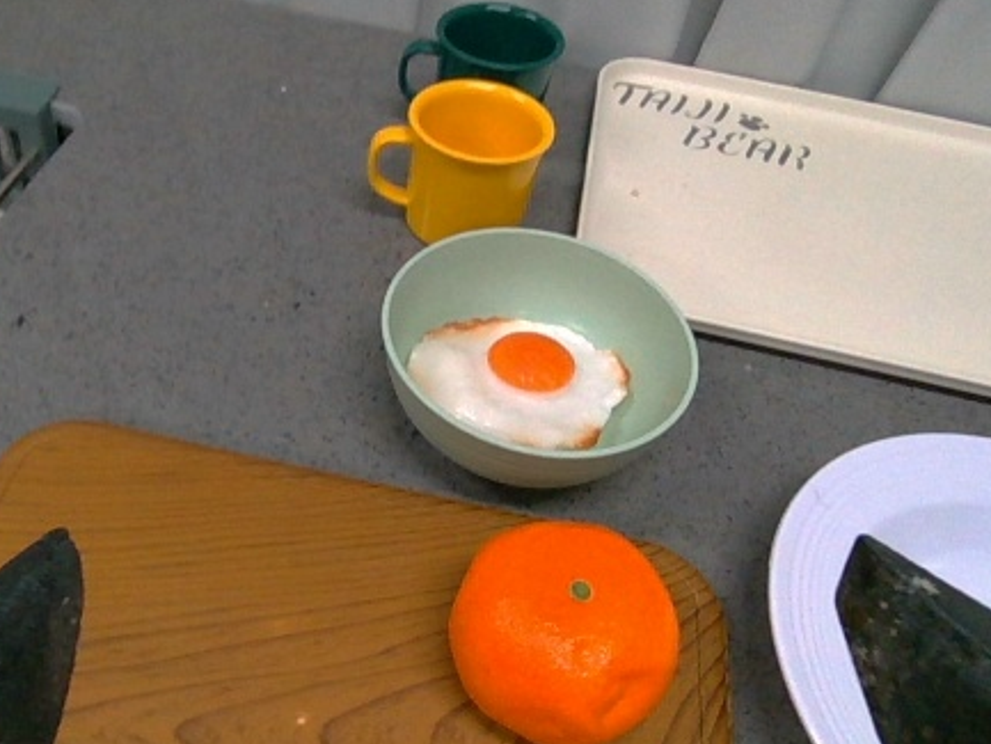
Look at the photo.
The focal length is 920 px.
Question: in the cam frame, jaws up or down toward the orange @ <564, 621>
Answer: down

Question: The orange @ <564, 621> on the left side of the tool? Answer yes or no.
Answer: no

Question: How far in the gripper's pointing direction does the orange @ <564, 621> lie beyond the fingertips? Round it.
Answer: approximately 13 centimetres

